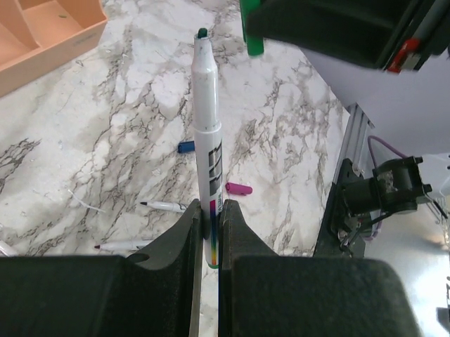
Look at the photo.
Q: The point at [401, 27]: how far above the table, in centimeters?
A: It's 25 cm up.
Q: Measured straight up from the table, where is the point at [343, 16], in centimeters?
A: It's 24 cm up.
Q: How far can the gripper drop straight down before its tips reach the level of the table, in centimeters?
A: The drop is 16 cm.
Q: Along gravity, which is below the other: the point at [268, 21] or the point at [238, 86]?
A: It's the point at [238, 86].
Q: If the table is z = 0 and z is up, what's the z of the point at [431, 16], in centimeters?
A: It's 27 cm up.
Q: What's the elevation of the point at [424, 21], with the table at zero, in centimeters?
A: Its height is 26 cm.
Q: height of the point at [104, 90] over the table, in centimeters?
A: Its height is 0 cm.
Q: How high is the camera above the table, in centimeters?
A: It's 28 cm up.
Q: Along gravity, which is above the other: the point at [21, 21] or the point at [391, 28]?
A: The point at [391, 28] is higher.
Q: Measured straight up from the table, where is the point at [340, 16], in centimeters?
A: It's 23 cm up.
